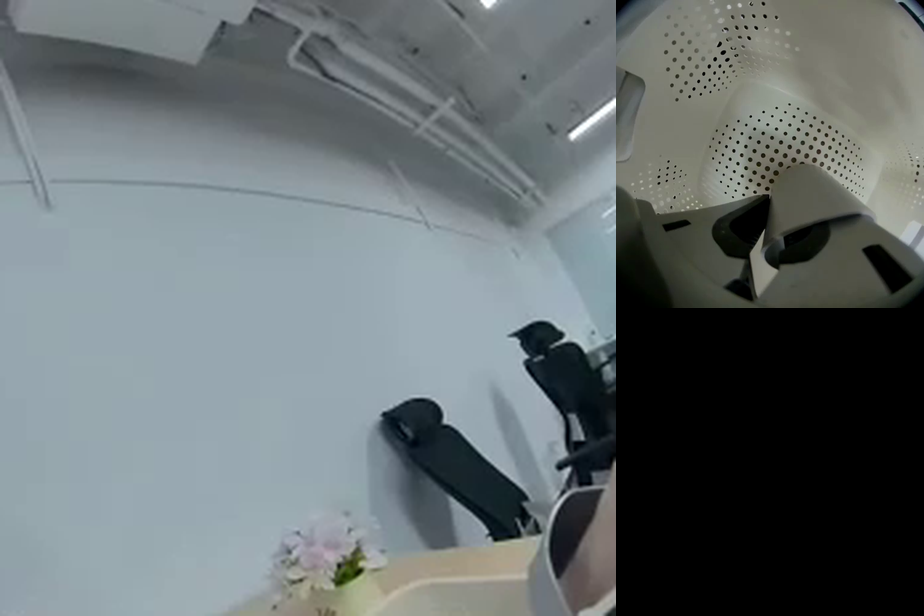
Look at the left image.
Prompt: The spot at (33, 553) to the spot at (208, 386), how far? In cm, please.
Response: 60.5 centimetres

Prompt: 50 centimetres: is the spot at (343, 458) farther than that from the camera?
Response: Yep

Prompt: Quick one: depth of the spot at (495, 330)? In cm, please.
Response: 273.2 centimetres

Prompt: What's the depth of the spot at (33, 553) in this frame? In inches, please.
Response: 20.6 inches

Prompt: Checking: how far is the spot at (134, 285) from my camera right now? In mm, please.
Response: 1045 millimetres

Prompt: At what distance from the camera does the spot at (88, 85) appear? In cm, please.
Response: 147.6 centimetres

